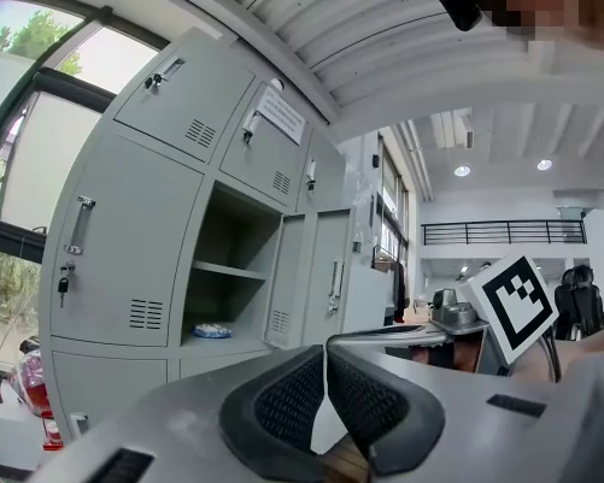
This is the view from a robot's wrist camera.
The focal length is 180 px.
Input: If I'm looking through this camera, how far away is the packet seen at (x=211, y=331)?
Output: 45.3 cm
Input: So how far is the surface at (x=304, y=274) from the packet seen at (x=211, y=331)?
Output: 31.2 cm
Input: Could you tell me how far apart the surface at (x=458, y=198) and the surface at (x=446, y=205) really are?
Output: 55.2 cm
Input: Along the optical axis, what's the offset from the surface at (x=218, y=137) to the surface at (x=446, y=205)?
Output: 513.3 cm
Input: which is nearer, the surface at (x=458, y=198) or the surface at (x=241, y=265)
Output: the surface at (x=241, y=265)
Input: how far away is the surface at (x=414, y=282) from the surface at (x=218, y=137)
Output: 606.5 cm
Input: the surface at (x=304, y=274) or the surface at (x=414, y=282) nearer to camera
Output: the surface at (x=304, y=274)
